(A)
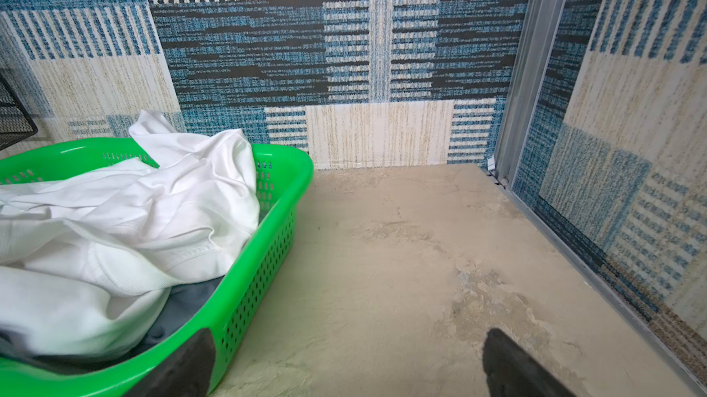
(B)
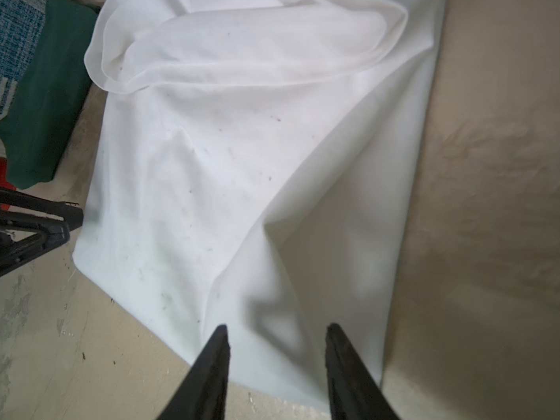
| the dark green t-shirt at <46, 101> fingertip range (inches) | 16.4 |
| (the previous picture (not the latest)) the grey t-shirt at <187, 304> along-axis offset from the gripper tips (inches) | 3.4 |
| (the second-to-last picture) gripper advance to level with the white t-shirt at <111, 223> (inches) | 5.5 |
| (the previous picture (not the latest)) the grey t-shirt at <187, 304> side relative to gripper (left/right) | left |
